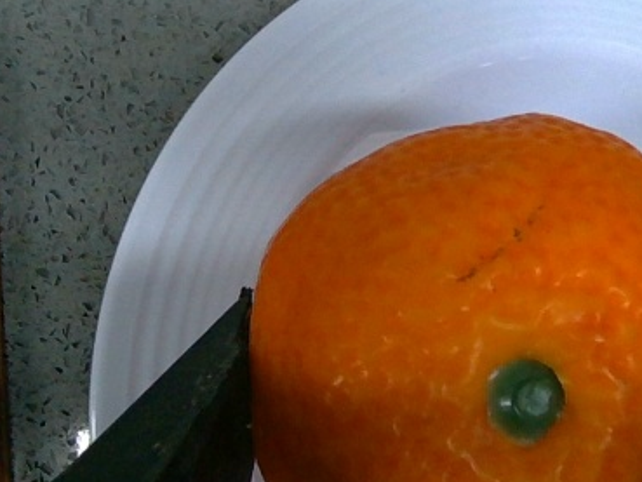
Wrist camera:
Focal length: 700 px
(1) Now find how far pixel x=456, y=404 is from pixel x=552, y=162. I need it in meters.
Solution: 0.031m
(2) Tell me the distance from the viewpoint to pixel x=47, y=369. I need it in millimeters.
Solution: 173mm
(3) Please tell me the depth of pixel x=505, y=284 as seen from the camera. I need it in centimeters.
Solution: 7.2cm
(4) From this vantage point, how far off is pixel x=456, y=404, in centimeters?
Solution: 7.2cm
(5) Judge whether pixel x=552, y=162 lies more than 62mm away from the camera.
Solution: Yes
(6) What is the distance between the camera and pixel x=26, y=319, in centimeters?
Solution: 17.3cm
